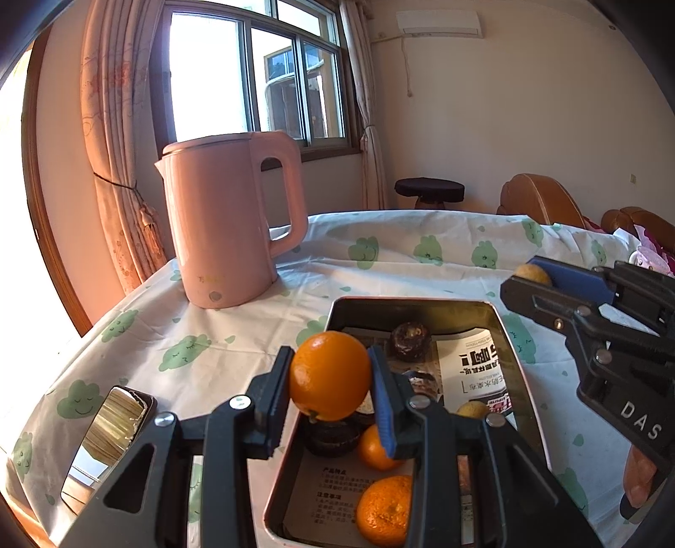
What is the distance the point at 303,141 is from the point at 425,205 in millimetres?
1084

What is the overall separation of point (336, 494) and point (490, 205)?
260.1 centimetres

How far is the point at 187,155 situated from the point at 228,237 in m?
0.112

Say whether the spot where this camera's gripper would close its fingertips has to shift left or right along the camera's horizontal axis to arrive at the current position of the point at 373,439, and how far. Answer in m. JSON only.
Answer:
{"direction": "right", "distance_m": 0.026}

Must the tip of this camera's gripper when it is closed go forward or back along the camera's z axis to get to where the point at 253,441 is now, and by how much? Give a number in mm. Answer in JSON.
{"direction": "back", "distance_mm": 66}

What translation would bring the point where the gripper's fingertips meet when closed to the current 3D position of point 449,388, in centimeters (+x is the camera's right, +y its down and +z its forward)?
(9.8, 4.7, 5.3)

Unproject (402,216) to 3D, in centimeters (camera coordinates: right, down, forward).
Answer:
(11.5, -11.5, 38.8)

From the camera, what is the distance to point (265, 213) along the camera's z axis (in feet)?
1.054

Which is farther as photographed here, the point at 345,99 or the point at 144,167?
the point at 345,99

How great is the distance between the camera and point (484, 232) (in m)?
0.351

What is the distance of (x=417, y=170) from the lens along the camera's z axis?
221.8 cm

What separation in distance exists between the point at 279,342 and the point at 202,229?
6.24 inches

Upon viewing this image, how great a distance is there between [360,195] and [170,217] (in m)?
2.175

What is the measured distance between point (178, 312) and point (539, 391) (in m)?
0.426

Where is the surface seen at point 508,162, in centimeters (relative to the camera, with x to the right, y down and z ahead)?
(162.8, -114.9, 173.5)

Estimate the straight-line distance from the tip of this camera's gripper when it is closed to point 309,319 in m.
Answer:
0.150

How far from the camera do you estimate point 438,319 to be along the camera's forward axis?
0.227 m

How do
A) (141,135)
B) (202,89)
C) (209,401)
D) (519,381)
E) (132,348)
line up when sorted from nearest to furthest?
1. (519,381)
2. (209,401)
3. (132,348)
4. (141,135)
5. (202,89)

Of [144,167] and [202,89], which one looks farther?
[202,89]

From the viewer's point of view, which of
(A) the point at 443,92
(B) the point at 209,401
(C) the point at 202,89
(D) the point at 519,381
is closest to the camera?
(D) the point at 519,381

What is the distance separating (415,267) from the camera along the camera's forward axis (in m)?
0.341

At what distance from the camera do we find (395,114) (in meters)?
2.021

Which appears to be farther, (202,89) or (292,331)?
(202,89)

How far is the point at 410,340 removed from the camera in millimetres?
209

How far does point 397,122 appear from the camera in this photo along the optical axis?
2.054 m

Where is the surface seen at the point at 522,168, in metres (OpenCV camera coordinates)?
(1.758, -1.101, 1.683)

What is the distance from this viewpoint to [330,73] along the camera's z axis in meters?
1.674
